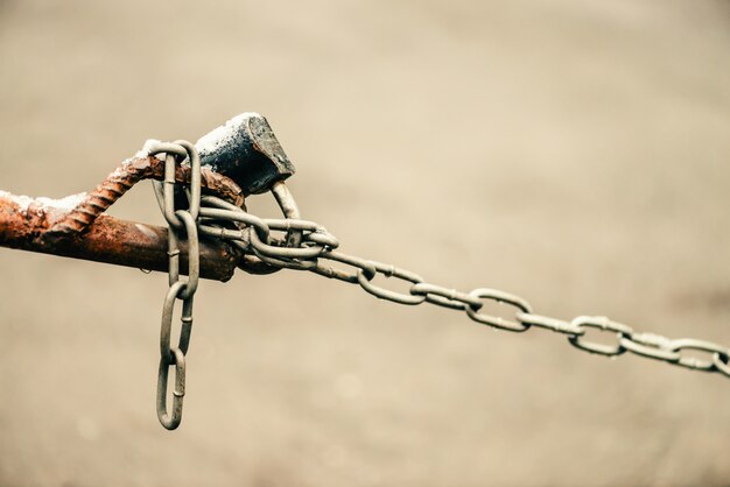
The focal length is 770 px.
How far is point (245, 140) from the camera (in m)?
0.486
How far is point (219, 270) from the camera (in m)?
0.483
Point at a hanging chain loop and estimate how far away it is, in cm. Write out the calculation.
Position in the image: (177, 283)
Endpoints: (173, 428), (182, 141)
Size in pixels = sqrt((182 - 173)^2 + (428 - 141)^2) = 287 px
True size: about 16.9 cm
Depth = focal length * true size / size in pixels = 770 * 16.9 / 287 = 45.3 cm
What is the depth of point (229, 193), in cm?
48.5
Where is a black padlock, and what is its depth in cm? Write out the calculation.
Position in the image: (246, 153)
Endpoints: (208, 134), (290, 175)
Size in pixels = sqrt((290 - 208)^2 + (175 - 134)^2) = 92 px
True size: about 5.9 cm
Depth = focal length * true size / size in pixels = 770 * 5.9 / 92 = 49.4 cm
